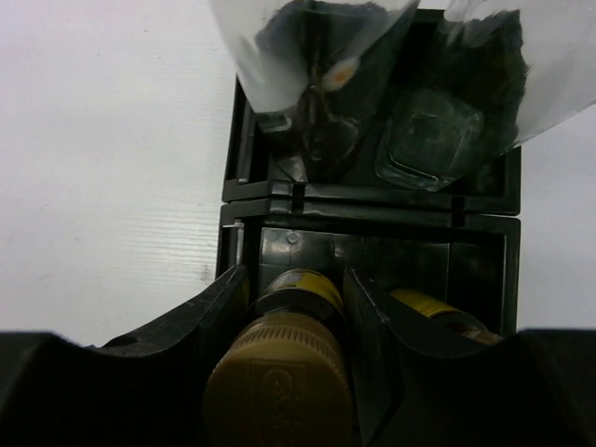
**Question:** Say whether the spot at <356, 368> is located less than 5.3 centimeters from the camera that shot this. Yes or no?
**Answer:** no

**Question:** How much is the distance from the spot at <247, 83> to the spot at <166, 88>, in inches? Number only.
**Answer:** 7.0

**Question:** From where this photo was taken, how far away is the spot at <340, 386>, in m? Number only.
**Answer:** 0.067

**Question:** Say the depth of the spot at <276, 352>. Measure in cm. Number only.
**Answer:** 6.9

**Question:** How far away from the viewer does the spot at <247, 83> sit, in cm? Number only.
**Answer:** 15.0

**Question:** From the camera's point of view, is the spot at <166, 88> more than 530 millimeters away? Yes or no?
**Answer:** no

